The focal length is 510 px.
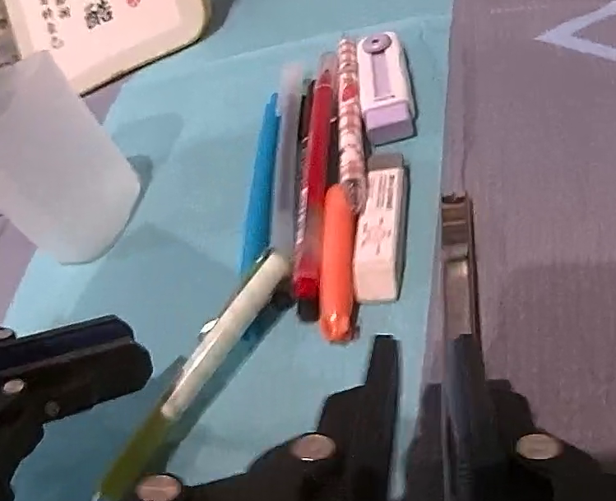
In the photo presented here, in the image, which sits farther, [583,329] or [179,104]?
[179,104]

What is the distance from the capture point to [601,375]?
0.429ft

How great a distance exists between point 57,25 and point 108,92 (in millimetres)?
84

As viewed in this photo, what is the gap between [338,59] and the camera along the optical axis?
0.256 meters

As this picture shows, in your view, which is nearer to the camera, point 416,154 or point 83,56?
point 416,154

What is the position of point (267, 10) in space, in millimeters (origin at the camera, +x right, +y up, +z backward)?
(-38, 179, -354)

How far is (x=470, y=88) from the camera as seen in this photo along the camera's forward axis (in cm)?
22.3

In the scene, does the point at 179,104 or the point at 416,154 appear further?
the point at 179,104

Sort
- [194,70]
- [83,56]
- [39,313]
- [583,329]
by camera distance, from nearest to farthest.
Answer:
[583,329] → [39,313] → [194,70] → [83,56]

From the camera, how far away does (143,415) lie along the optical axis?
0.192 meters

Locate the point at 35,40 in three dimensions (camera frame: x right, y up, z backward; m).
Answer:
(-0.253, 0.174, -0.376)

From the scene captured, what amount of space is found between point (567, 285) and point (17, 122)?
0.771 feet

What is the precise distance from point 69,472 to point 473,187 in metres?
0.211

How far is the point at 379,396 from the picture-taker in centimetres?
9.5

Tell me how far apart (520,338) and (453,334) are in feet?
0.071

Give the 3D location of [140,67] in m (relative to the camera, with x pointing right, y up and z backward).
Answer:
(-0.143, 0.144, -0.381)

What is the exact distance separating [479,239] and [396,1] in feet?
0.651

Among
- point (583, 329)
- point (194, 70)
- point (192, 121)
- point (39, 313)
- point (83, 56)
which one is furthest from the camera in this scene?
point (83, 56)

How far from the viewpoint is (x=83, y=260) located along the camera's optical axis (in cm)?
26.0

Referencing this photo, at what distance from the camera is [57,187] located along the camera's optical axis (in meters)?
0.227

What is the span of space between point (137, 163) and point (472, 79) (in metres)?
0.200

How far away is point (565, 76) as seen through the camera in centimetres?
20.5

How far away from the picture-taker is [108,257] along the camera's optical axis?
0.844 feet
